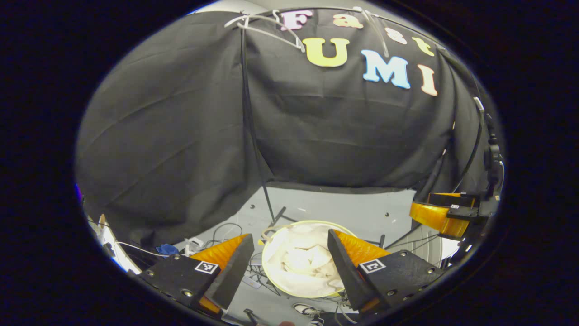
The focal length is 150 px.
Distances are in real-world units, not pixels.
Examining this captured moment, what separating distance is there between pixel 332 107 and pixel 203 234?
1480 millimetres

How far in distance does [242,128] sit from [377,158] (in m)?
1.05

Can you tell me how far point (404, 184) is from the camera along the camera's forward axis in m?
0.96

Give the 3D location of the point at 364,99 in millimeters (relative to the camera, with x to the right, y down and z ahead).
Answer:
(472, -459, 726)

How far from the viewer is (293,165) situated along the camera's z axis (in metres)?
1.17

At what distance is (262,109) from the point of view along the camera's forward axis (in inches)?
38.44

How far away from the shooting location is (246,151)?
1.15 metres

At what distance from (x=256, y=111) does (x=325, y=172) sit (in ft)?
2.48

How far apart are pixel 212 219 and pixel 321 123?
3.888 feet

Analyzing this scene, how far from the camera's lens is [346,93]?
2.463 ft

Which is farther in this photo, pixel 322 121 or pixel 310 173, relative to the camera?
pixel 310 173

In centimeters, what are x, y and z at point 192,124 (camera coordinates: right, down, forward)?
(-60.2, -28.5, 73.0)

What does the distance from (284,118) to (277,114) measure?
6.3 centimetres

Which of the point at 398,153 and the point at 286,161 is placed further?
the point at 286,161

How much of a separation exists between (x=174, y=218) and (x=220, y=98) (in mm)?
1031

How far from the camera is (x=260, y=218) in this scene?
1064mm

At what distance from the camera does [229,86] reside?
2.750 feet

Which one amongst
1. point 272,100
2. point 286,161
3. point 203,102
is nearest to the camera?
point 203,102

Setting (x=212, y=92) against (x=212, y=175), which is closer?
(x=212, y=92)

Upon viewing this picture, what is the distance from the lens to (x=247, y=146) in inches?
45.19

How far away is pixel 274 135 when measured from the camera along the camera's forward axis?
1.06 metres

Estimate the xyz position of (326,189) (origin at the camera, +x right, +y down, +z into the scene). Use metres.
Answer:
(0.334, 0.257, 1.226)

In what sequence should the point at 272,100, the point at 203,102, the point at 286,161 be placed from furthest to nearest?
1. the point at 286,161
2. the point at 272,100
3. the point at 203,102
